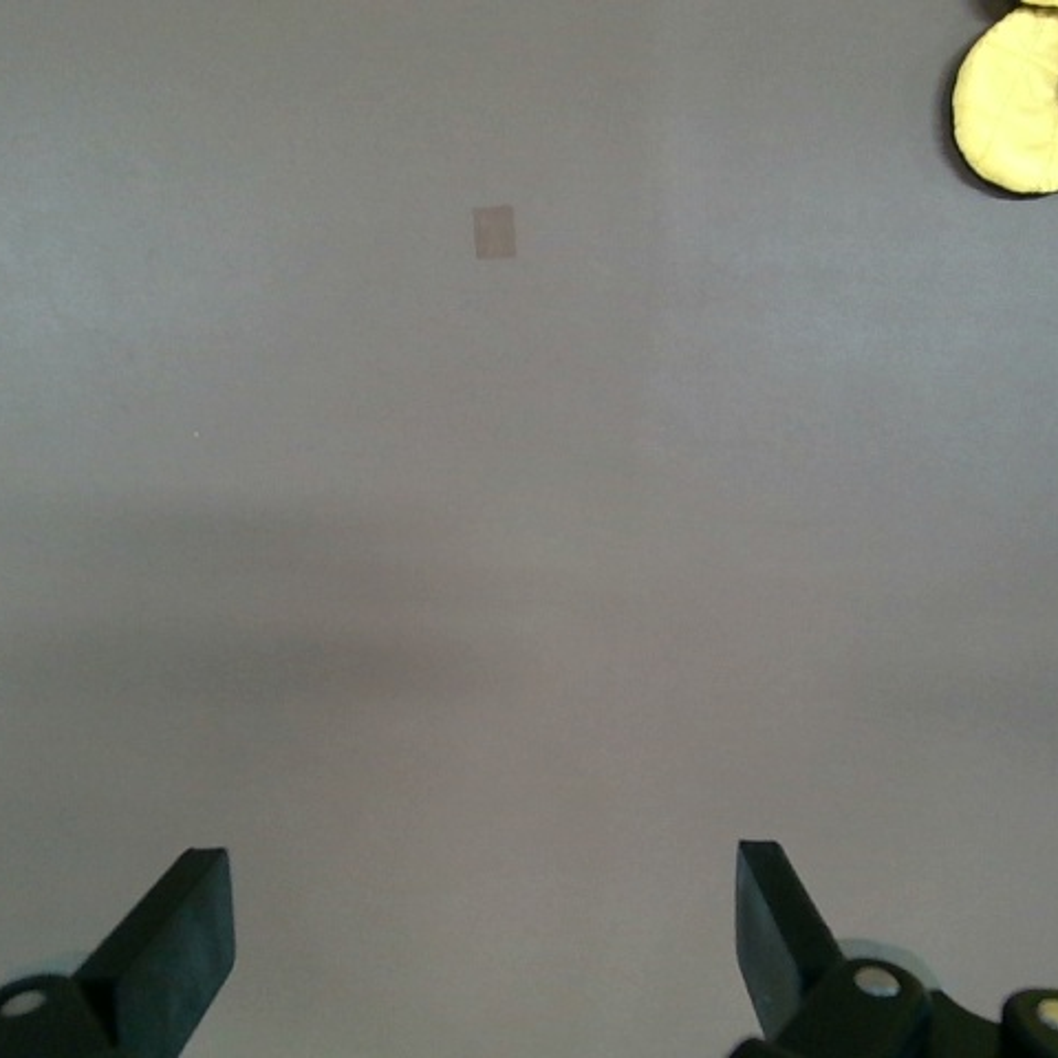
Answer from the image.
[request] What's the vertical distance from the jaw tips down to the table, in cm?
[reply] 37.8 cm
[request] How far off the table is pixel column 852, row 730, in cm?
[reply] 0.0 cm
